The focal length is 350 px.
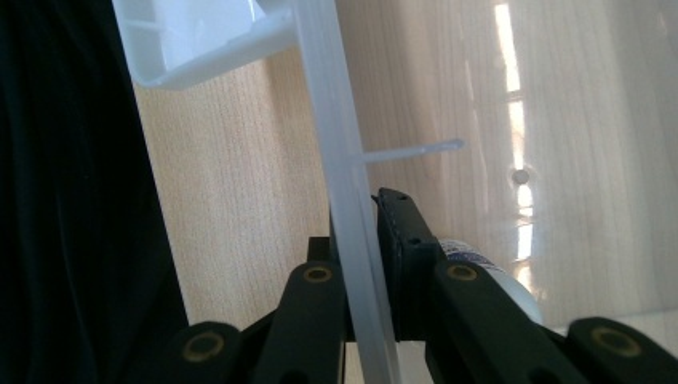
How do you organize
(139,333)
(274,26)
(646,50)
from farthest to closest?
(139,333)
(646,50)
(274,26)

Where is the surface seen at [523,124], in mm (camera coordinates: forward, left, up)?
(148, -79, 29)

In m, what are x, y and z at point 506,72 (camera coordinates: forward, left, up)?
(0.146, -0.071, 0.050)

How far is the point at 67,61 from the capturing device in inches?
7.13

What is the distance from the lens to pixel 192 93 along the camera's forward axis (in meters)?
0.15

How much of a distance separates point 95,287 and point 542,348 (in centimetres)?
21.5

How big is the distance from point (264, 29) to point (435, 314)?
6.3 centimetres

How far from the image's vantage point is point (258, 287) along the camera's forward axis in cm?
15.7

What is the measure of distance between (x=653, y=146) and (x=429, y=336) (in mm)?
146

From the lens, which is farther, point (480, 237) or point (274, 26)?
point (480, 237)

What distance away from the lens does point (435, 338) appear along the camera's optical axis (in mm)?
70

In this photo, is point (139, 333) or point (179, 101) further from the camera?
point (139, 333)

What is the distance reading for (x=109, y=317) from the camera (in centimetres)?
19.9

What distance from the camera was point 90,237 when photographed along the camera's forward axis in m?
0.18

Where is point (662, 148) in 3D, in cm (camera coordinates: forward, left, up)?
(14.8, -13.9, 1.9)

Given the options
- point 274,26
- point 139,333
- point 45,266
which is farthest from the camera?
point 139,333

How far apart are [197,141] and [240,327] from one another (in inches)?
3.40

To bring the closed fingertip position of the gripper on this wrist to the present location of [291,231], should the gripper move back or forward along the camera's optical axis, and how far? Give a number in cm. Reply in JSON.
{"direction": "forward", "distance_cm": 4.2}

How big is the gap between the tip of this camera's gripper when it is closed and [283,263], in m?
0.06

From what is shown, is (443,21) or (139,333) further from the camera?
(139,333)

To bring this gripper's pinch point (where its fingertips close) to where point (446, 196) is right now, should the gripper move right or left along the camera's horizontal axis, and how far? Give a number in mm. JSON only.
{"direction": "right", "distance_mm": 39}

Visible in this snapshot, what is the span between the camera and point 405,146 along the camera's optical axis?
150mm

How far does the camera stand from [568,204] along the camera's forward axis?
0.15 metres

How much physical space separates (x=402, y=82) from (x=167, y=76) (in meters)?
0.10

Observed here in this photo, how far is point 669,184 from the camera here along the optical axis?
5.89 inches

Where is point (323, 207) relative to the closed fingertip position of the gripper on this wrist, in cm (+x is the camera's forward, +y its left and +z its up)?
(4.1, 1.5, 0.0)
